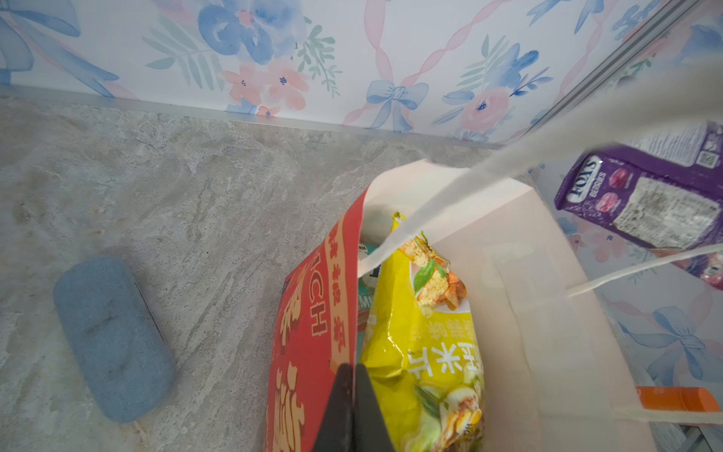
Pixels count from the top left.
The longest side of the blue fabric case is approximately 158 millimeters.
In camera coordinates, the blue fabric case has a depth of 239 millimeters.
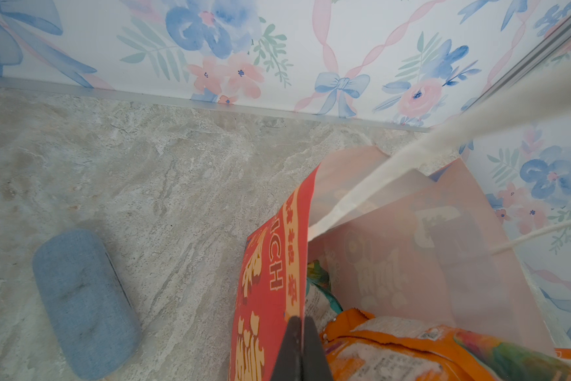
In camera coordinates, the blue fabric case has a depth of 237 millimeters.
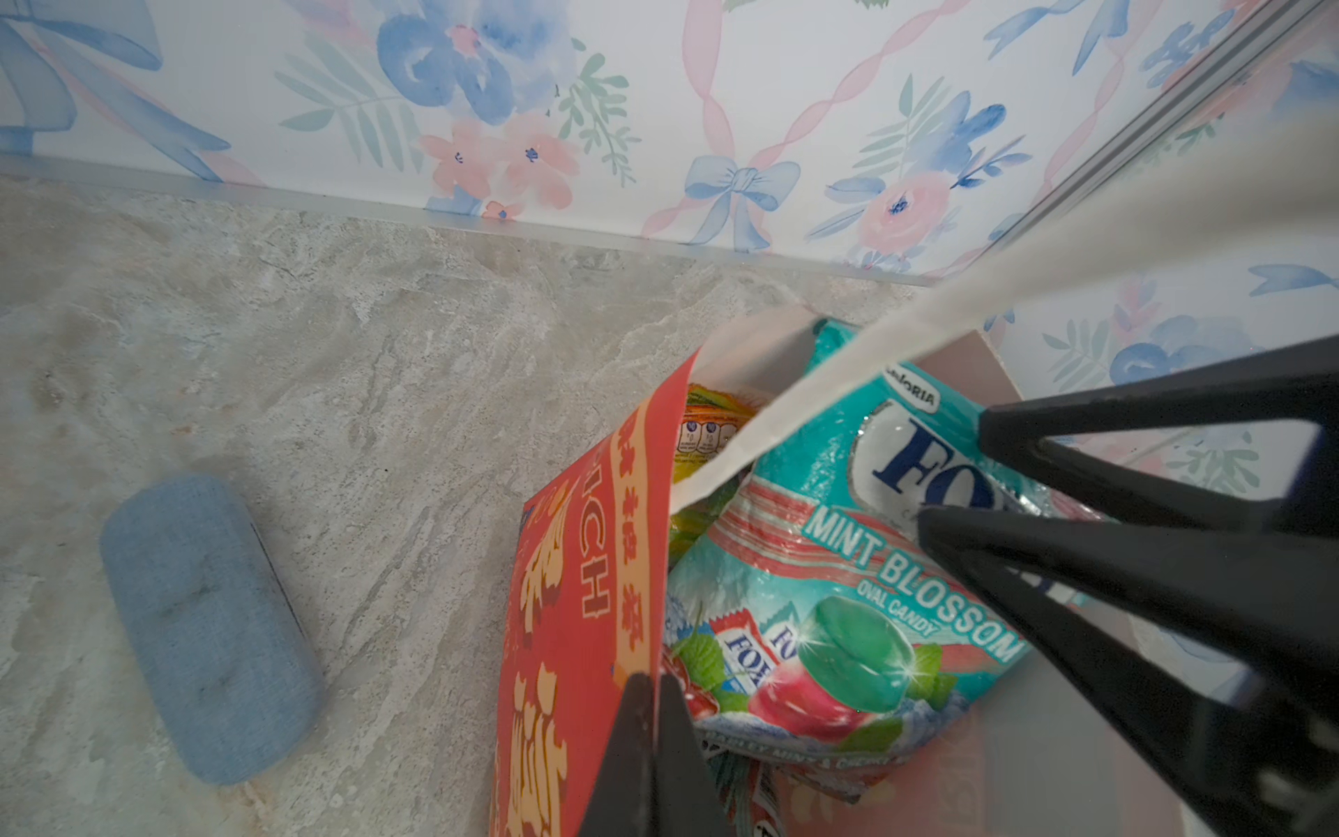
In camera coordinates, the blue fabric case has a depth of 238 millimeters.
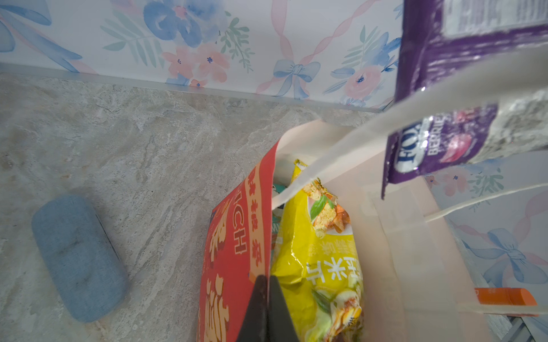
In camera coordinates, the blue fabric case has a depth of 236 millimeters.
